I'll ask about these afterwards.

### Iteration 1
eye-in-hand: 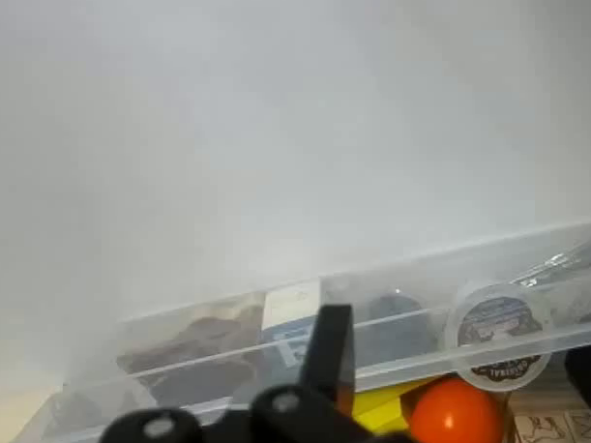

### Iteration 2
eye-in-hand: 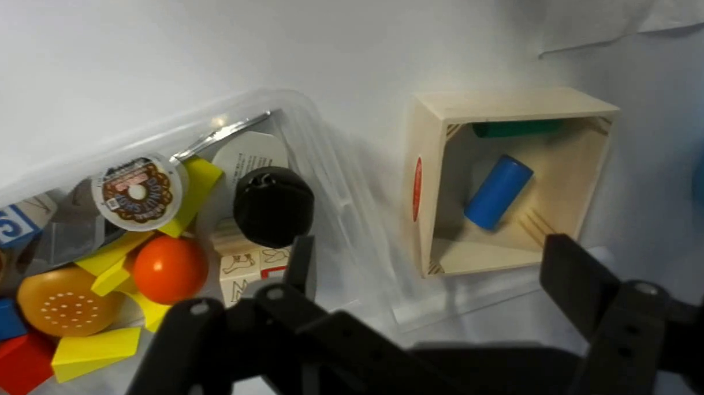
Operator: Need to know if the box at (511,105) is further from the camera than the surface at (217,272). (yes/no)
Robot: no
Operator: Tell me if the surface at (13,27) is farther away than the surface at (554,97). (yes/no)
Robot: no
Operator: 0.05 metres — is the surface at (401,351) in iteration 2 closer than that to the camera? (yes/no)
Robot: no
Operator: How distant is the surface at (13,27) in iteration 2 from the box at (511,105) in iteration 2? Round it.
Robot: 0.32 metres
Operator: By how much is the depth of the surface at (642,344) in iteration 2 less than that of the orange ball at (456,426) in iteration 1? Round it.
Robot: 0.28 metres
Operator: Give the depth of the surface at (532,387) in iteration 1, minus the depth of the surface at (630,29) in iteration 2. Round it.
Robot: 0.06 metres
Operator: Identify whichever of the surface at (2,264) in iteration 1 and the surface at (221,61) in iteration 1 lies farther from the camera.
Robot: the surface at (2,264) in iteration 1
